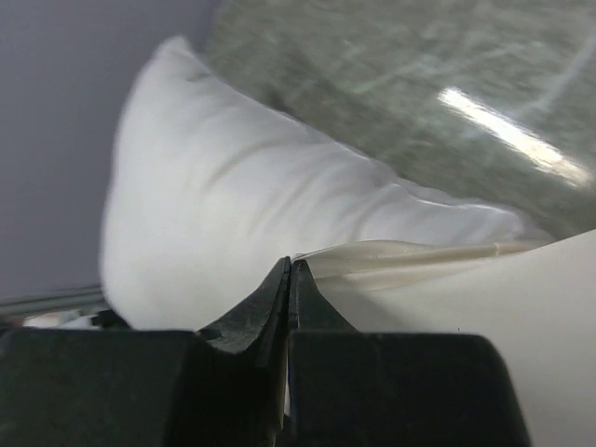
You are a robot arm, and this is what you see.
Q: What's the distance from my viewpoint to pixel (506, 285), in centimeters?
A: Maybe 16.5 centimeters.
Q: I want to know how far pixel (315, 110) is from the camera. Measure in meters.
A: About 0.427 meters.
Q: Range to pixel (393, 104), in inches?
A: 14.2 inches or so.
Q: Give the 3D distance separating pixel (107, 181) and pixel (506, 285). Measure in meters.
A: Somewhere around 0.676 meters.
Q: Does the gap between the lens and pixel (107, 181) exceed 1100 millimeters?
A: no
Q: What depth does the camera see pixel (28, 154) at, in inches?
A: I'd say 21.8 inches.
